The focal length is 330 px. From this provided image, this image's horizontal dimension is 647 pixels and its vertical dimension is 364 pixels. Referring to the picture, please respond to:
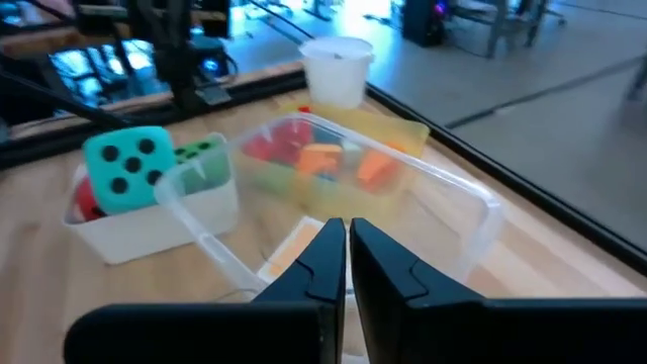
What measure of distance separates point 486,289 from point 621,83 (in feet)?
10.720

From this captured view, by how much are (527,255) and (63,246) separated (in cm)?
59.6

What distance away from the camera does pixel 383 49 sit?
11.453 ft

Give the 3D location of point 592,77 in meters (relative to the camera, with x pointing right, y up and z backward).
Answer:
(2.273, 0.861, -2.743)

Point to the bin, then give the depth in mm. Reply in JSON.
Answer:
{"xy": [152, 235], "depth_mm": 398}

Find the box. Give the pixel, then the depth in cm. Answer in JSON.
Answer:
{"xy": [455, 202], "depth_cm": 47.1}

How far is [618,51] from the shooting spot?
3.099 meters

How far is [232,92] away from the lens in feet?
2.481

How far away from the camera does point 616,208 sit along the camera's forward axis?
5.310 feet

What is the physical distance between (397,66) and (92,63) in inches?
98.03

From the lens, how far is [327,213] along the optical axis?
466 millimetres

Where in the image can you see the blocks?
(324, 162)

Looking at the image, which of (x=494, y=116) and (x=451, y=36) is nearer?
(x=494, y=116)

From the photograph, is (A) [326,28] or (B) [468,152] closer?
(B) [468,152]

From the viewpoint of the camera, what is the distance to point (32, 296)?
1.241 ft

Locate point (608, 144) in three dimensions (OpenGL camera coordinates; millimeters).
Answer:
(1770, 222, -2023)

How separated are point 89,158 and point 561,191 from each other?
6.737ft

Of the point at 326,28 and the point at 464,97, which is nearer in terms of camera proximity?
the point at 464,97

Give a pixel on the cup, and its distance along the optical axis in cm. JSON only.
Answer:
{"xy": [336, 72], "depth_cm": 62.3}

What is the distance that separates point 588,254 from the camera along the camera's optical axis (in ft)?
1.300

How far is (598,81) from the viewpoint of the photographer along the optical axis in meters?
2.662
